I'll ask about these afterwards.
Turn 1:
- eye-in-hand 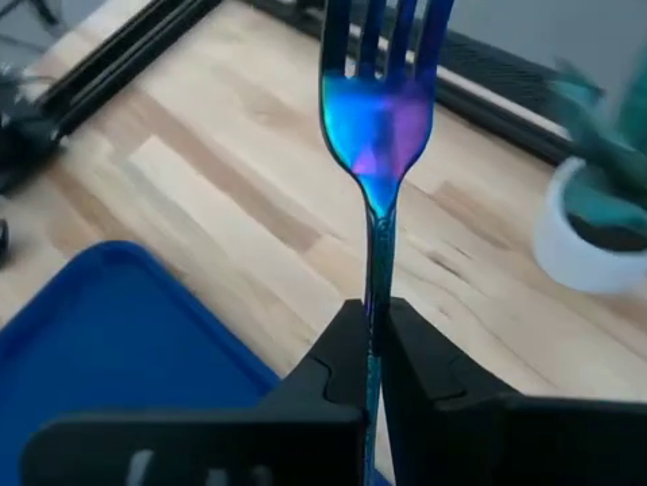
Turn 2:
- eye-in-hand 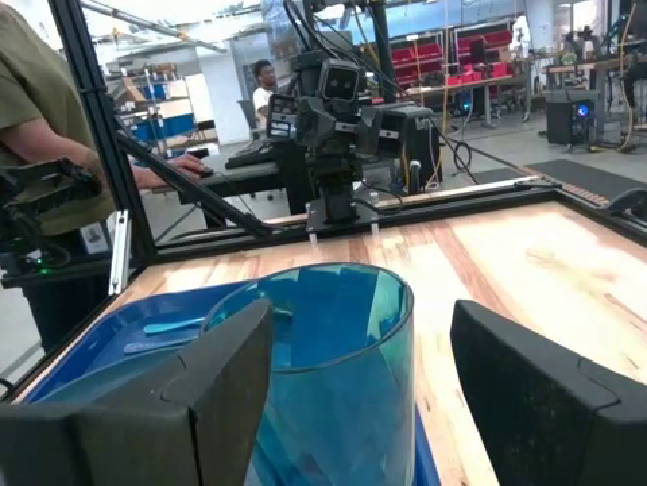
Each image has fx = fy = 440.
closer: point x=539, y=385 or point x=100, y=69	point x=539, y=385
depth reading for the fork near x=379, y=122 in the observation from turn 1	10 centimetres
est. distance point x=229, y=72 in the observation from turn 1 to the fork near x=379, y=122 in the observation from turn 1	54 centimetres
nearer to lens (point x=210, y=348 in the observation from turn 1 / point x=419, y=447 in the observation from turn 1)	point x=419, y=447 in the observation from turn 1
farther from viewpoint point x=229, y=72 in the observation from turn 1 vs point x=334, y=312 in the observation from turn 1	point x=229, y=72 in the observation from turn 1
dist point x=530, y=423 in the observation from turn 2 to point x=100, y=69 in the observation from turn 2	81 centimetres
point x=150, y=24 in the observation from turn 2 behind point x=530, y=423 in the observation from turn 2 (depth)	431 centimetres
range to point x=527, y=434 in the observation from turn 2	7 centimetres
